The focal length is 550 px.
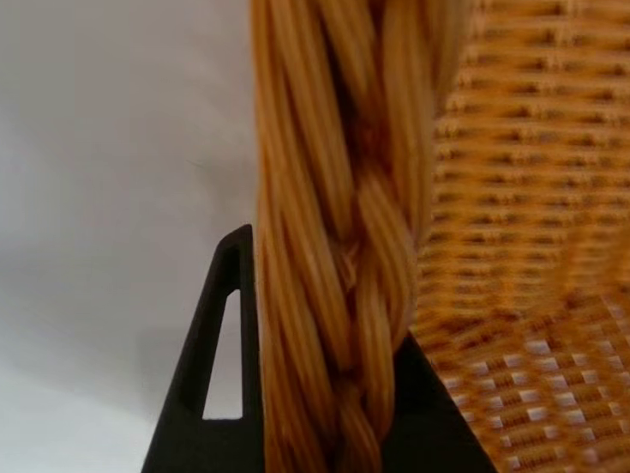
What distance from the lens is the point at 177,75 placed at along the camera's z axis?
12.3cm

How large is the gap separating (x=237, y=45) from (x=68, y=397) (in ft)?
0.365

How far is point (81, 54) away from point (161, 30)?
18 mm

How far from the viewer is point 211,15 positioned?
0.394ft

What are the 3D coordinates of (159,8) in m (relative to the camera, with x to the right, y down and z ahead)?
(-0.033, -0.048, 0.115)

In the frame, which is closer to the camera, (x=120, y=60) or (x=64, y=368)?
(x=120, y=60)

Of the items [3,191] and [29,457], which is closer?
[3,191]

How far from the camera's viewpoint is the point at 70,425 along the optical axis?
0.528ft

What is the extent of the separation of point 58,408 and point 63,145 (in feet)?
0.272

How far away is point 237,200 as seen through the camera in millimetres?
145

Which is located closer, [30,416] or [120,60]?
[120,60]

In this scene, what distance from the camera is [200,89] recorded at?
0.417 feet

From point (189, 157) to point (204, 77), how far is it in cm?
1.9

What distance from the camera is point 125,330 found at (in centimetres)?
15.1

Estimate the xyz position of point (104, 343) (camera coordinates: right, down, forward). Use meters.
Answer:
(-0.061, 0.031, 0.151)

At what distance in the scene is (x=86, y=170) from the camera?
0.412ft

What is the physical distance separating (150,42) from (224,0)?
0.060ft

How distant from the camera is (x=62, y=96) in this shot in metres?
0.116

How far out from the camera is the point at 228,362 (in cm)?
17.0

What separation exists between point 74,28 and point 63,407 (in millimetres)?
108

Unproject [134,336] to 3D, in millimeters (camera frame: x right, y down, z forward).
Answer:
(-52, 29, 153)
